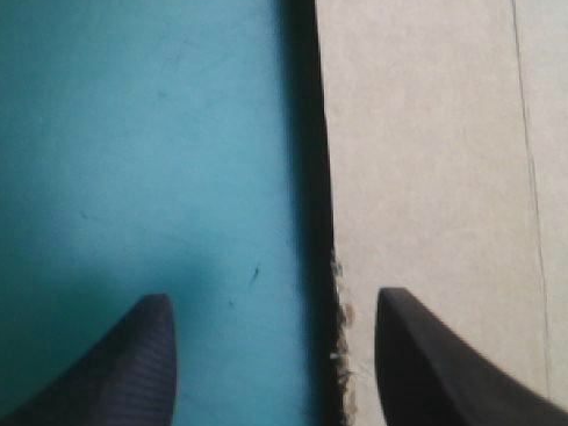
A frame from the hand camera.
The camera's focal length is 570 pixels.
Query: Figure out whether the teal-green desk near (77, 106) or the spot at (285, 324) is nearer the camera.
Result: The teal-green desk near (77, 106)
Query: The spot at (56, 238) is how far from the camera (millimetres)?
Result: 161 mm
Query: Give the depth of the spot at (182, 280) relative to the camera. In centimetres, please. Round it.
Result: 17 cm
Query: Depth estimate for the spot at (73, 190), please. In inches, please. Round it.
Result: 6 in
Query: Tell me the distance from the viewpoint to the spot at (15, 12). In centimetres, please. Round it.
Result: 16 cm
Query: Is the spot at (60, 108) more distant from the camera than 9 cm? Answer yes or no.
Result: Yes
